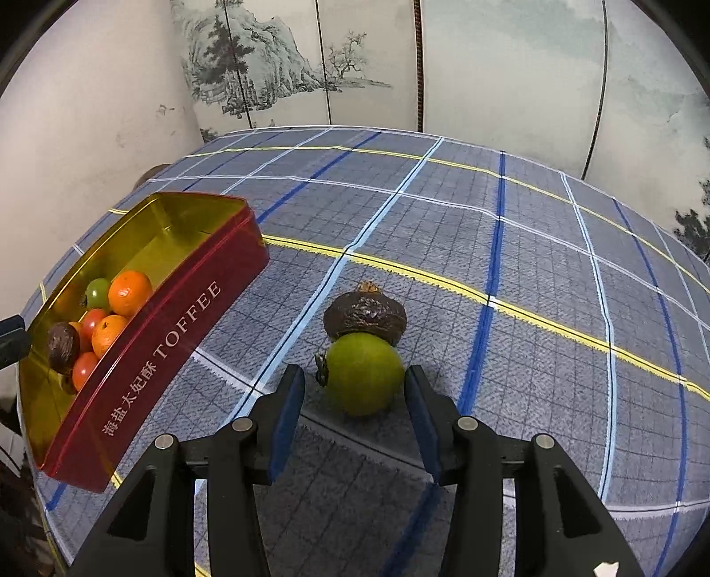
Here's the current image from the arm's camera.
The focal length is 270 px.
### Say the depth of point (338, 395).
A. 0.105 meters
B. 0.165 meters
A

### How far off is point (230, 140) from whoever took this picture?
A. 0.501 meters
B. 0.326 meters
A

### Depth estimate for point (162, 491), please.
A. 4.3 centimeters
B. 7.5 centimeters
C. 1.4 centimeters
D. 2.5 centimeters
A

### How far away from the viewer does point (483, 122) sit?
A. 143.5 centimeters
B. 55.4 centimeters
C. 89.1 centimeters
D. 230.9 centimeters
B

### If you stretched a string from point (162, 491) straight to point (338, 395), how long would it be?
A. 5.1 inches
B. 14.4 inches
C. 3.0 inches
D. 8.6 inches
C

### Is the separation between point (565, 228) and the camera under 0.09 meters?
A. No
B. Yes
A

